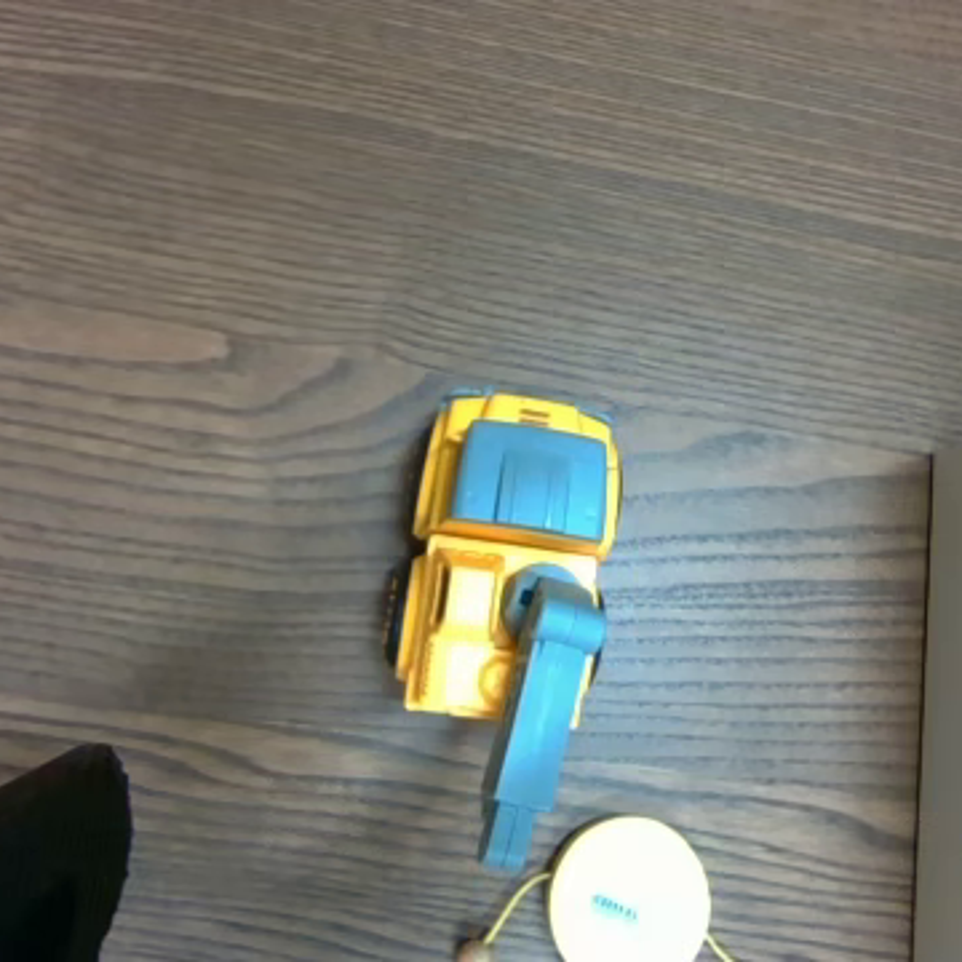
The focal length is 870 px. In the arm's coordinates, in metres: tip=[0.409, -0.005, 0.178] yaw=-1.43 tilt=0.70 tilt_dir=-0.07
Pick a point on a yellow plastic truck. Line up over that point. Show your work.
Yellow plastic truck: pixel (501, 575)
Spot straight below the gripper: (463, 725)
Gap right in the picture ≈ 0.007 m
Gap up in the picture ≈ 0.037 m
Picture right, in the arm's axes = (cos(yaw), sin(yaw)) = (cos(-1.43), sin(-1.43)) = (0.140, -0.990)
Picture up, in the arm's axes = (-sin(yaw), cos(yaw)) = (0.990, 0.140)
Move = gap right × picture right + gap up × picture up = 0.007 × (0.140, -0.990) + 0.037 × (0.990, 0.140) = (0.038, -0.002) m
Goal = tip + move = (0.409, -0.005) + (0.038, -0.002) = (0.447, -0.007) m
Distance to move = √(0.038² + (-0.002)²) = 0.038 m
Already lined up (within 0.02 m)? 0.038 ≥ 0.02, so no
